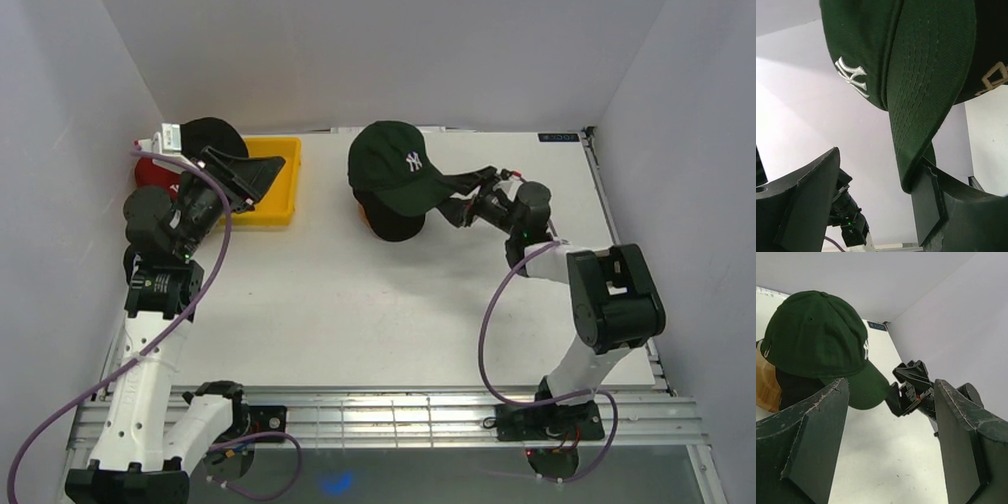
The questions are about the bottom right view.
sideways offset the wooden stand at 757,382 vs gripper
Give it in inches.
10.8 inches left

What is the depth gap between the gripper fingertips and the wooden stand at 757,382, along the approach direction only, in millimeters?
189 millimeters

